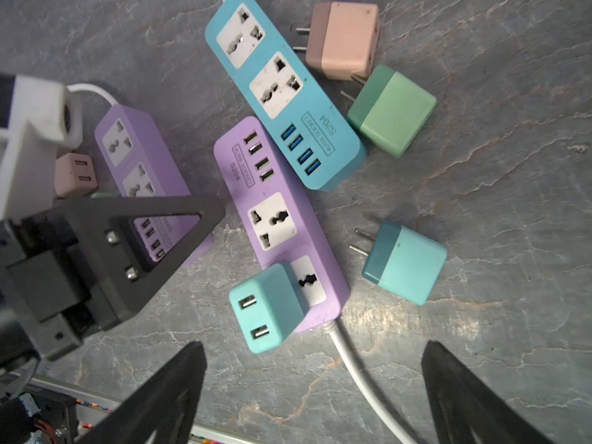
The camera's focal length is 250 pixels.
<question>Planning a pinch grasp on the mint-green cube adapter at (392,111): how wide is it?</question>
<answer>4.6 centimeters</answer>
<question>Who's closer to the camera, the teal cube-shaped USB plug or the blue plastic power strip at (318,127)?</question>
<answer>The teal cube-shaped USB plug</answer>
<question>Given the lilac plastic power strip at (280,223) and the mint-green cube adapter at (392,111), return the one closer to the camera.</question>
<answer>The mint-green cube adapter</answer>
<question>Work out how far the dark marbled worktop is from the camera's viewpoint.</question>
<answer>16.2 centimeters</answer>
